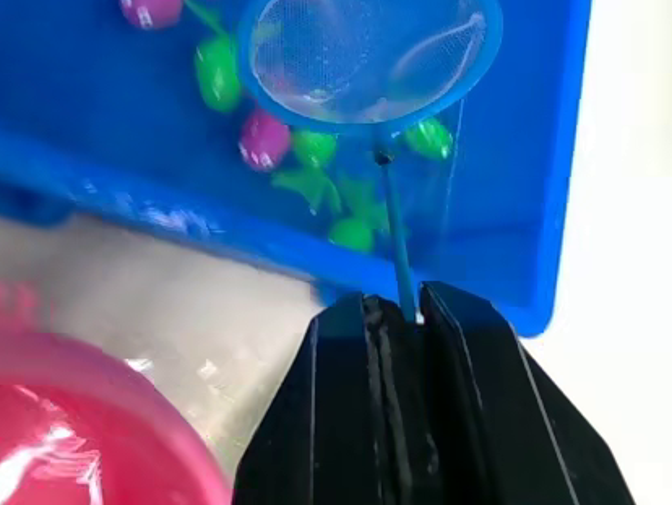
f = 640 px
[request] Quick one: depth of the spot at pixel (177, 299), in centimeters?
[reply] 22.1
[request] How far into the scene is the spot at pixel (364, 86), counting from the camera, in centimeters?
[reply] 17.6
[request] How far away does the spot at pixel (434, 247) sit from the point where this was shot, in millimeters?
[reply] 253
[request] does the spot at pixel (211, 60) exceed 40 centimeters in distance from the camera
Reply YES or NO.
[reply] NO
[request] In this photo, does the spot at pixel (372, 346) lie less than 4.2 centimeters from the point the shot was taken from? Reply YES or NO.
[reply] NO
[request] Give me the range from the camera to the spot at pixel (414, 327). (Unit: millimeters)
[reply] 80
